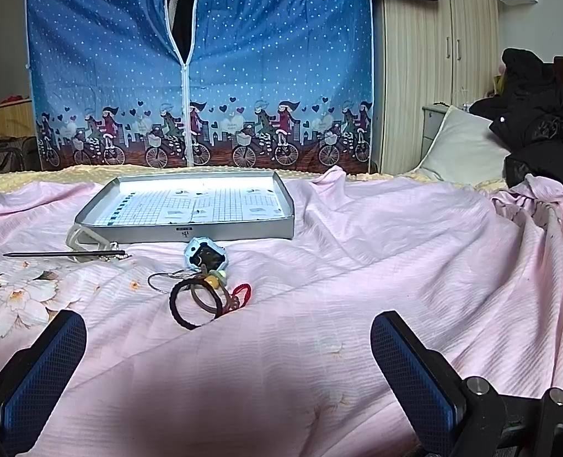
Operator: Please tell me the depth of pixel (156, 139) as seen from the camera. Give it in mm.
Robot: approximately 1281 mm
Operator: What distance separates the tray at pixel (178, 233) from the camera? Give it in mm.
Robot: approximately 478 mm
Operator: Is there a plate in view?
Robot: no
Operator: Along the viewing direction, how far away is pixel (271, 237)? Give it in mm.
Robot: approximately 501 mm
